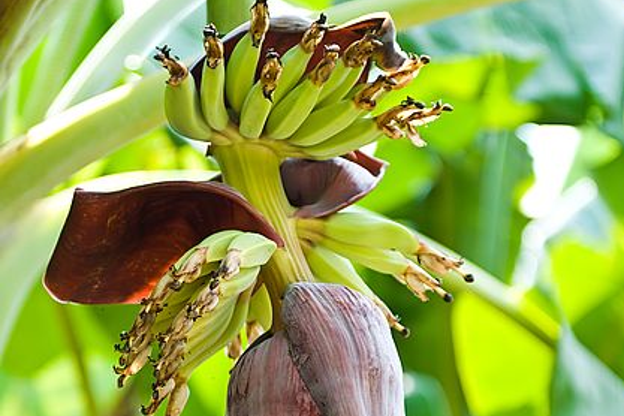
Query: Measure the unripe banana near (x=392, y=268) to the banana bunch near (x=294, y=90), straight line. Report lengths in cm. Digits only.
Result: 14.1
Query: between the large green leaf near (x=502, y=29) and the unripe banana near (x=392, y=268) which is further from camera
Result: large green leaf
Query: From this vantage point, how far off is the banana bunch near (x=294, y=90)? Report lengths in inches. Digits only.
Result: 48.5
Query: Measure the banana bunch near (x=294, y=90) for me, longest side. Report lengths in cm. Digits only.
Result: 18.3
